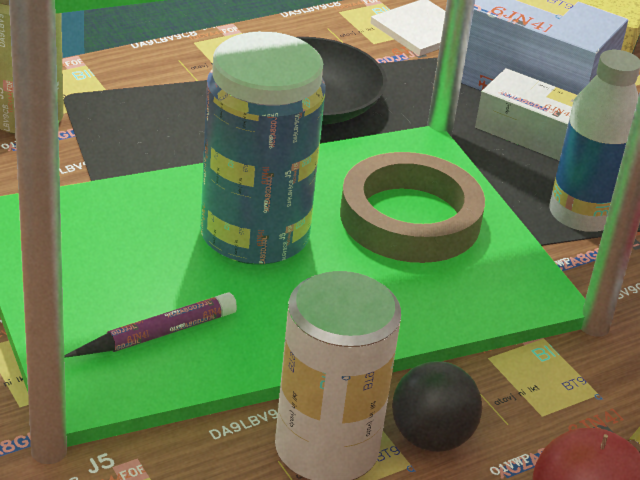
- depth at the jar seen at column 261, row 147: 96.7 cm
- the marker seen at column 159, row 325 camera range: 95.7 cm
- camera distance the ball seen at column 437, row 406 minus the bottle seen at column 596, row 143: -18.7 cm
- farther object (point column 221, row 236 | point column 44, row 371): Point column 221, row 236
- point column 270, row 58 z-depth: 97.1 cm
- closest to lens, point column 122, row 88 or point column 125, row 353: Point column 125, row 353
